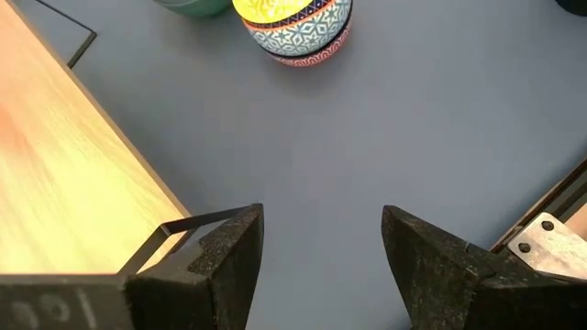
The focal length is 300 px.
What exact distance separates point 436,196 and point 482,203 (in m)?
0.047

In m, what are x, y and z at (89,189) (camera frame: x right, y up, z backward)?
(-0.177, -0.019, -0.251)

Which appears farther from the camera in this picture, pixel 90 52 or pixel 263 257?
pixel 90 52

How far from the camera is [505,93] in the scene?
0.318m

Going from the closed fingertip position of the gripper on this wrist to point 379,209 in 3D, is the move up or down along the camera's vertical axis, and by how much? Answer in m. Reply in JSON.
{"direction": "down", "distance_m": 0.030}

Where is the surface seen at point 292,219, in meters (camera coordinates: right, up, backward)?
(-0.006, -0.064, -0.362)

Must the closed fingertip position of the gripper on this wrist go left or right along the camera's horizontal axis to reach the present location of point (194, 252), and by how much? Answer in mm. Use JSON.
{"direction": "left", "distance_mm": 34}

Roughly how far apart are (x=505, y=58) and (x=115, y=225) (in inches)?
16.48

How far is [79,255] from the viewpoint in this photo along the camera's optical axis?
24.6 centimetres

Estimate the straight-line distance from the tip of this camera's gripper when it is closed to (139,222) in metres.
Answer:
0.187

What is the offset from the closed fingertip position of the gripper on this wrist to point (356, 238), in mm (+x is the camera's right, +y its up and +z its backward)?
(57, -64, -232)

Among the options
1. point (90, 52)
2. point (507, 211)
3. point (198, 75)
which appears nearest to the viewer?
point (507, 211)

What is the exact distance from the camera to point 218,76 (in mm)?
406

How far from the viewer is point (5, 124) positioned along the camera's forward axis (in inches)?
11.15

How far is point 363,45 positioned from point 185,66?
246 mm

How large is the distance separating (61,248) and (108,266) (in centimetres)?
5.2

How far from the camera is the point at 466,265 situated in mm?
63

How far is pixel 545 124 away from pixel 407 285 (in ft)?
1.066

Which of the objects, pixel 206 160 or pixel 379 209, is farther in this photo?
pixel 206 160

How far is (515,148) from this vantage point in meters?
0.311

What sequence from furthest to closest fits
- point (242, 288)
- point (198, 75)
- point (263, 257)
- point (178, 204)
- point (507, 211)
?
point (198, 75)
point (263, 257)
point (507, 211)
point (178, 204)
point (242, 288)

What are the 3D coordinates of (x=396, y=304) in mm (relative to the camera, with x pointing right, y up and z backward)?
(108, -151, -323)

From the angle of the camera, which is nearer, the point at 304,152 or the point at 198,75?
the point at 304,152

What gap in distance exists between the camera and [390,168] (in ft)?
1.116

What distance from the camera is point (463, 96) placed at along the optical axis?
12.93 inches

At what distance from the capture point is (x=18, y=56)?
285 millimetres

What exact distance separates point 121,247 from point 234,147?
0.188 meters
